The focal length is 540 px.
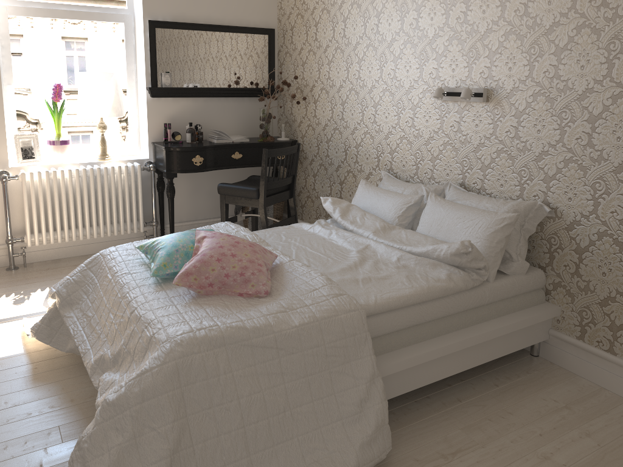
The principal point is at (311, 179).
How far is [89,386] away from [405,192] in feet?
6.11

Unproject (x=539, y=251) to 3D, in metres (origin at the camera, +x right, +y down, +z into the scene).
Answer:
(1.08, 0.34, 2.55)

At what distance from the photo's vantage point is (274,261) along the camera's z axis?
2308 mm

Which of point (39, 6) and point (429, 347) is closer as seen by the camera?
point (429, 347)

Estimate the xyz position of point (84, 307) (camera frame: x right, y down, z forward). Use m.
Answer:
(-0.99, 0.56, 2.34)

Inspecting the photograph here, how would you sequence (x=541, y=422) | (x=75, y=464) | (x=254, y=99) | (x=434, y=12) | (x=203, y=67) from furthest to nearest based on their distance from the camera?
(x=254, y=99) > (x=203, y=67) > (x=434, y=12) > (x=541, y=422) > (x=75, y=464)

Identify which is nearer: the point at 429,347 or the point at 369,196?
the point at 429,347

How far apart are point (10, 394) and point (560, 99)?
8.76ft

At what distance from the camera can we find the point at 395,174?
3.40m

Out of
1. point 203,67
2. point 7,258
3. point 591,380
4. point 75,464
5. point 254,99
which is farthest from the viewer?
point 254,99

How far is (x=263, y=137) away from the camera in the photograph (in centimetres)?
436

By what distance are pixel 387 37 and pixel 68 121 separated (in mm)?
2462

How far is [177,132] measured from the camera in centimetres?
413

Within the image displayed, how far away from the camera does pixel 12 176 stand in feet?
11.8

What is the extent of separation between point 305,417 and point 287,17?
11.2 ft

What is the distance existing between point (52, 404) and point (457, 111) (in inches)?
92.8

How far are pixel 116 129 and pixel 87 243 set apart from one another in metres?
0.92

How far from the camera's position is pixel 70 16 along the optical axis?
395 centimetres

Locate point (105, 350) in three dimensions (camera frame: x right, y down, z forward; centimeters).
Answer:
(-76, 63, 199)

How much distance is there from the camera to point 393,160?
11.2ft

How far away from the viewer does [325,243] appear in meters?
2.73

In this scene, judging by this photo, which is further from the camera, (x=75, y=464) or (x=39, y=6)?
(x=39, y=6)

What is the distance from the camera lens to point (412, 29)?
3159 mm
